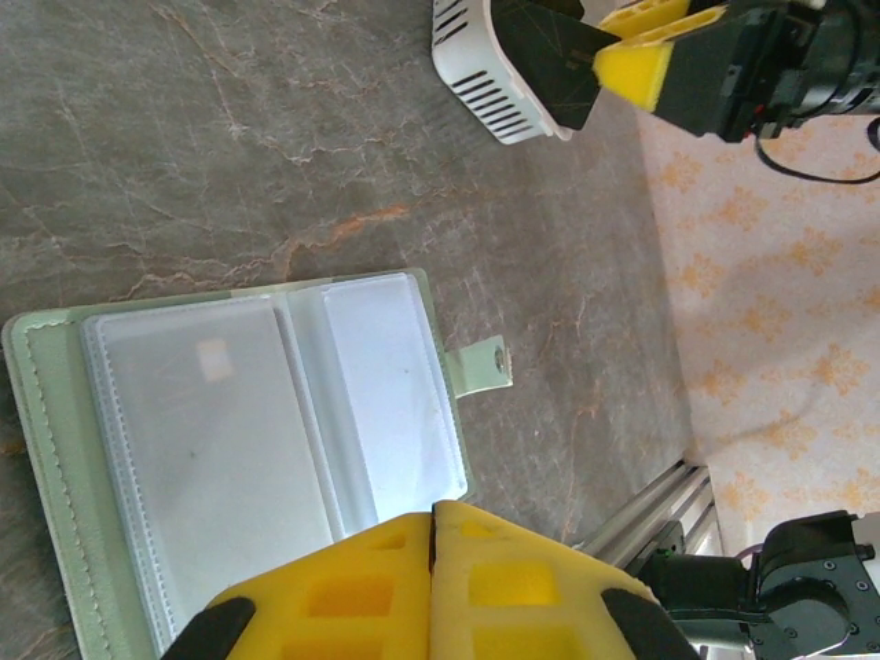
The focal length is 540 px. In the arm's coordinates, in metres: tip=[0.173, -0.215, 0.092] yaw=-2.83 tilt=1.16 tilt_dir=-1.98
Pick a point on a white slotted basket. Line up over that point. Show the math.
White slotted basket: pixel (475, 69)
Going straight down, the gripper lands at: (199, 525)
Offset right in the picture ≈ 0.115 m
Offset up in the picture ≈ 0.219 m
Picture right, in the arm's axes = (cos(yaw), sin(yaw)) = (cos(-2.83), sin(-2.83)) = (-0.952, -0.307)
Picture up, in the arm's axes = (-sin(yaw), cos(yaw)) = (0.307, -0.952)
Move = offset right × picture right + offset up × picture up = 0.115 × (-0.952, -0.307) + 0.219 × (0.307, -0.952) = (-0.042, -0.244) m
New position = tip + move = (0.173, -0.215) + (-0.042, -0.244) = (0.131, -0.459) m
Distance to move = √((-0.042)² + (-0.244)²) = 0.248 m
Lined up before the move (within 0.02 m)? 0.248 ≥ 0.02, so no
